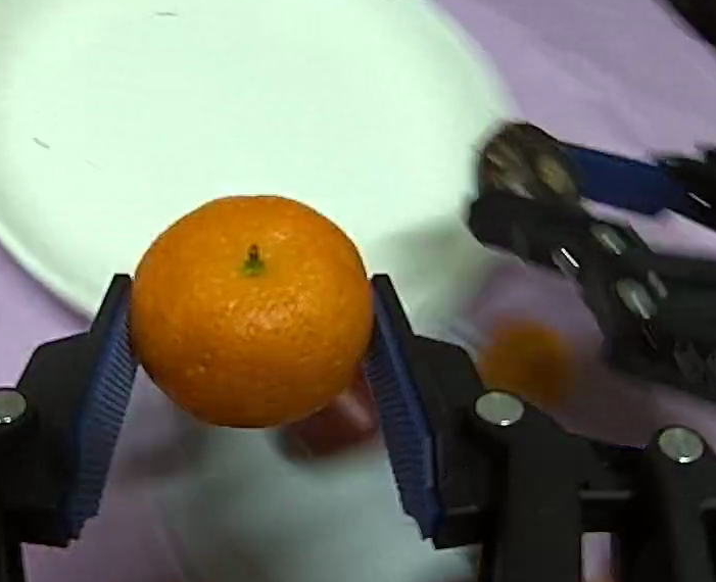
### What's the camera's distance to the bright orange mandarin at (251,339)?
Approximately 0.098 m.

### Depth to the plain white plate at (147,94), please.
Approximately 0.268 m.

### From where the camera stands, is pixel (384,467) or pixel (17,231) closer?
Pixel (17,231).

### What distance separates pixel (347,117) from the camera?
Approximately 0.301 m.

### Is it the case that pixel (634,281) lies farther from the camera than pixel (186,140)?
No.

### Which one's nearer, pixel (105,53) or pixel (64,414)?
Pixel (64,414).

